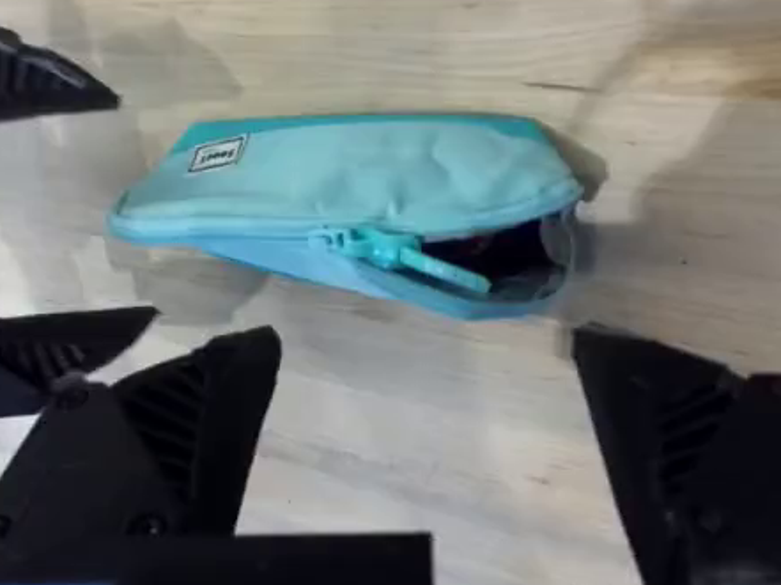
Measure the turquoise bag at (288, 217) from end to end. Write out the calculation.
True size ≈ 21.5 cm
Endpoints: (110, 217), (572, 217)
Apparent size = 572 - 110 = 462 px
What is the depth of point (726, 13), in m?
0.277
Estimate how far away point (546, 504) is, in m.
0.366
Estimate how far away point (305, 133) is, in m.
0.318
